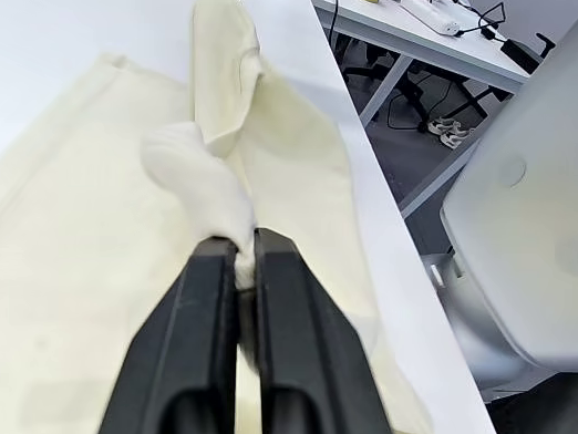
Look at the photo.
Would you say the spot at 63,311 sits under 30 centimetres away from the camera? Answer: Yep
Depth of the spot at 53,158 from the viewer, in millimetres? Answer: 214 millimetres
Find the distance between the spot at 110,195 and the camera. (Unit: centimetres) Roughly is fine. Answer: 21 centimetres
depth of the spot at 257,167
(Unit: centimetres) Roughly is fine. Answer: 27 centimetres
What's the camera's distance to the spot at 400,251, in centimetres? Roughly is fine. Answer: 28 centimetres
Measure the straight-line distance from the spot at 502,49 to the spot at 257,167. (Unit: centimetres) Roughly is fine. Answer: 104 centimetres
